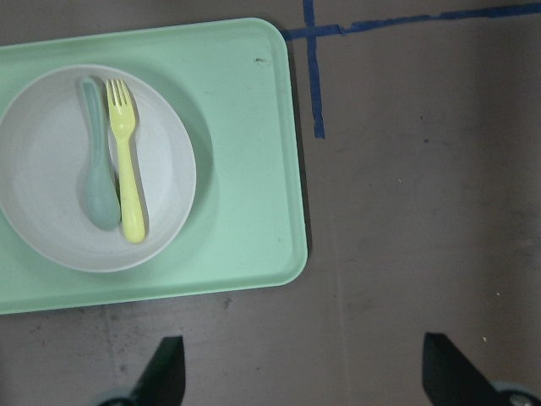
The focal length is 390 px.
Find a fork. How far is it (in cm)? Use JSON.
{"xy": [122, 120], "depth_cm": 38.8}
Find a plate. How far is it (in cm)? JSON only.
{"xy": [44, 133], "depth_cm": 39.6}
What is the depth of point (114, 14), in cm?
38.7
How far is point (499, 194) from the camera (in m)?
0.41
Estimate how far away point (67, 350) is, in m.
0.43
